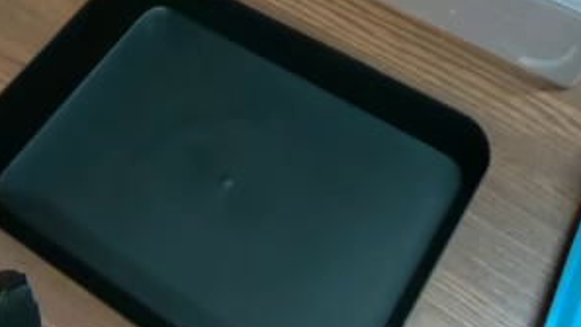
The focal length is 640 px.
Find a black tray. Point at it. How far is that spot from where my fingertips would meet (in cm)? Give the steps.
Where the fingertips would meet: pixel (334, 307), depth ≈ 9.5 cm
Black tray: pixel (231, 177), depth ≈ 39.1 cm
Forward = object depth − fingertip depth = 39.1 − 9.5 = 29.6 cm
Right of the fingertips ≈ -6.6 cm
Down from the fingertips ≈ 2.5 cm
Distance = √(forward² + right² + down²) = √(29.6² + (-6.6)² + 2.5²) = 30.4 cm
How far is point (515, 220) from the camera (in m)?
0.373
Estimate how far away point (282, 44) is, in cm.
41.6
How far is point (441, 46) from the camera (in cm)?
43.2
